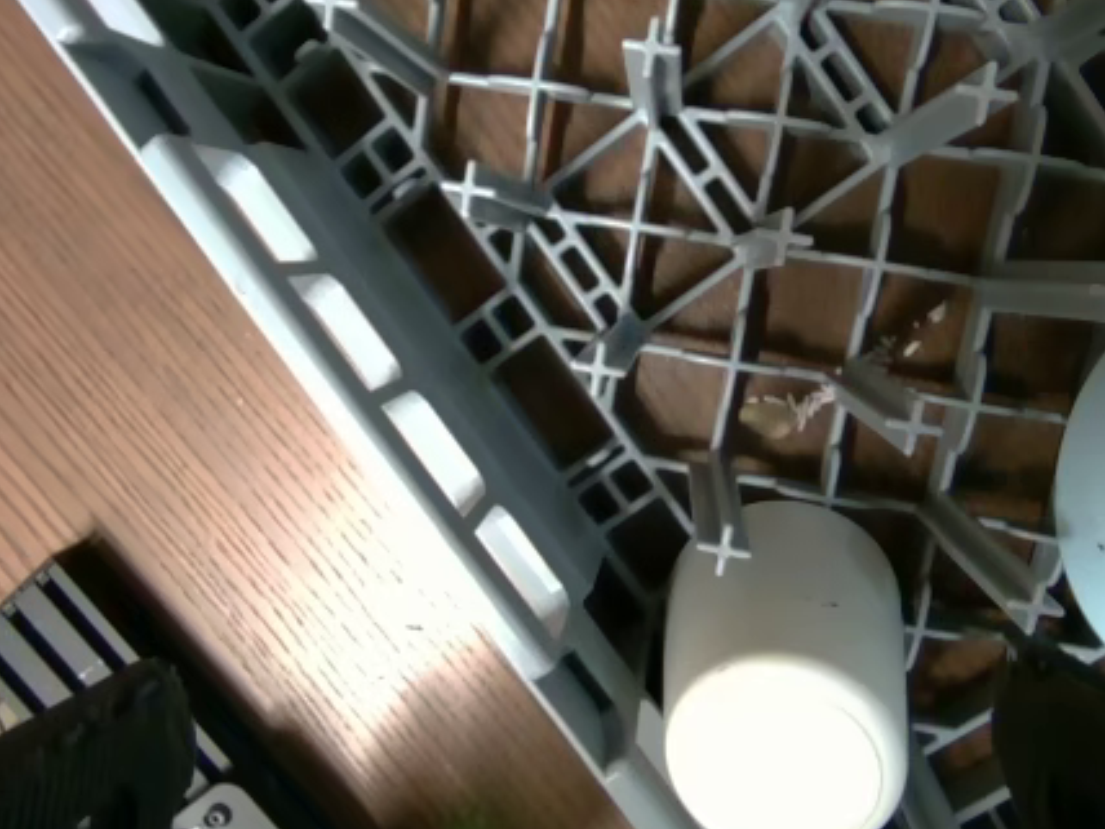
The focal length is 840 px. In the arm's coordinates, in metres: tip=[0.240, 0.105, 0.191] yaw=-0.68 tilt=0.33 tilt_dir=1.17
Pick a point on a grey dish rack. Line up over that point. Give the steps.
Grey dish rack: at (215, 37)
Going straight down, the gripper lands at: (630, 424)
Gap right in the picture ~ -0.137 m
Gap up in the picture ~ 0.126 m
Picture right, in the arm's axes = (cos(yaw), sin(yaw)) = (cos(-0.68), sin(-0.68)) = (0.778, -0.629)
Picture up, in the arm's axes = (-sin(yaw), cos(yaw)) = (0.629, 0.778)
Move = gap right * picture right + gap up * picture up = -0.137 * (0.778, -0.629) + 0.126 * (0.629, 0.778) = (-0.027, 0.184) m
Goal = tip + move = (0.240, 0.105) + (-0.027, 0.184) = (0.213, 0.289) m
Distance to move = sqrt((-0.027)**2 + 0.184**2) = 0.186 m
Already lined up (within 0.02 m)? 0.186 >= 0.02, so no
